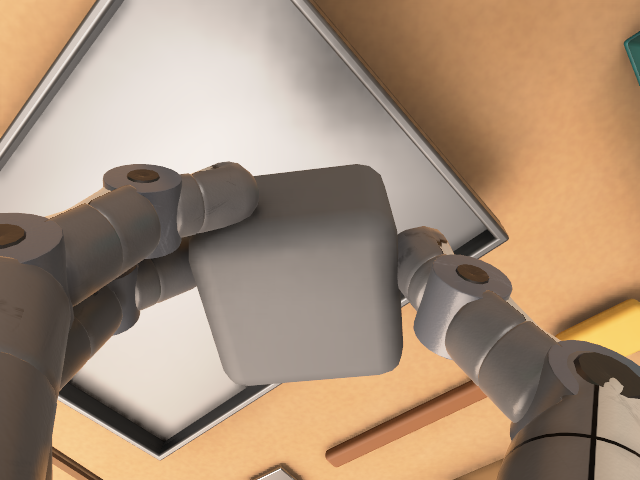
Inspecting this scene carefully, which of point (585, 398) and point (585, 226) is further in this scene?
point (585, 226)

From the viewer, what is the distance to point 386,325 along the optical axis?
12.4 centimetres

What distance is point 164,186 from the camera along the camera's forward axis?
0.321 feet

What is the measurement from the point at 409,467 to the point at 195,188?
392 millimetres

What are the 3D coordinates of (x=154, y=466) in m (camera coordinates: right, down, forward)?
(-0.147, 0.202, 0.411)

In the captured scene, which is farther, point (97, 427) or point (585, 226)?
point (97, 427)

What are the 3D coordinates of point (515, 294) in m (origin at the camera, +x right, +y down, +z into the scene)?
(0.137, 0.038, 0.324)

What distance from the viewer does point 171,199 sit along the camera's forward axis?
0.324 feet

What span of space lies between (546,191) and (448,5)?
12.7cm

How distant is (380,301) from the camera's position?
12.0 centimetres

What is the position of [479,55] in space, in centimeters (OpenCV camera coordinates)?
(8.6, -9.9, 24.9)

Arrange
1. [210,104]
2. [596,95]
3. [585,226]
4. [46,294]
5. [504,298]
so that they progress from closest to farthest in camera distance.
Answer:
[46,294]
[504,298]
[210,104]
[596,95]
[585,226]

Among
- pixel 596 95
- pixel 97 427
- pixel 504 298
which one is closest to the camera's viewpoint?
pixel 504 298

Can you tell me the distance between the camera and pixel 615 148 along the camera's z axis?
274 millimetres

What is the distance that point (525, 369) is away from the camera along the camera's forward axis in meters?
0.09

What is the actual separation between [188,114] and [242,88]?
0.105ft

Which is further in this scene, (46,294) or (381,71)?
(381,71)

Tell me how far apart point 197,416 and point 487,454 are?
0.25 metres

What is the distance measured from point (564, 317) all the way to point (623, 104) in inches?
5.95

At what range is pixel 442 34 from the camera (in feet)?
0.80

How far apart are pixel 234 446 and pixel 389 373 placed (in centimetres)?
15.3

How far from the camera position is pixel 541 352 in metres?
0.09

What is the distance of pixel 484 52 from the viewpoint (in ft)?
0.81
